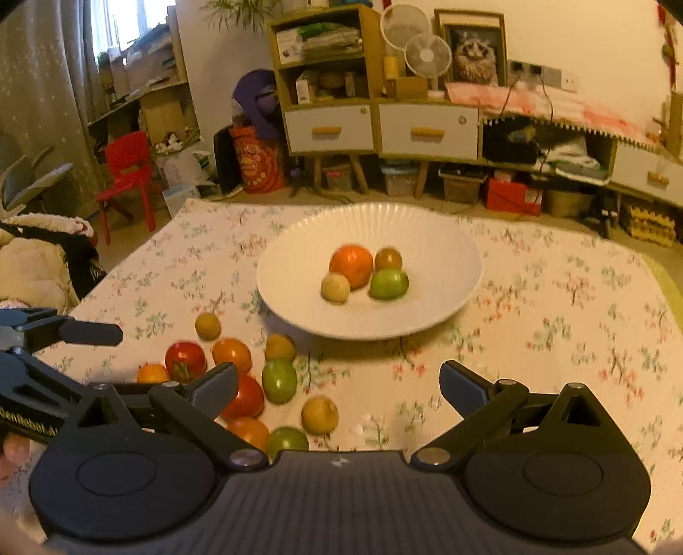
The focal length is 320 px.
> So how far away from us is the spot at (285, 240) in this picture?
a. 16.9 centimeters
b. 33.4 centimeters
c. 8.5 centimeters
b
> Does the spot at (118, 154) fall at a range of less than 80 centimeters from the camera?
a. Yes
b. No
b
> How far back from the lens is the spot at (542, 335)?
a. 23.2 centimeters
b. 61.1 centimeters
c. 37.6 centimeters
d. 14.3 centimeters
a
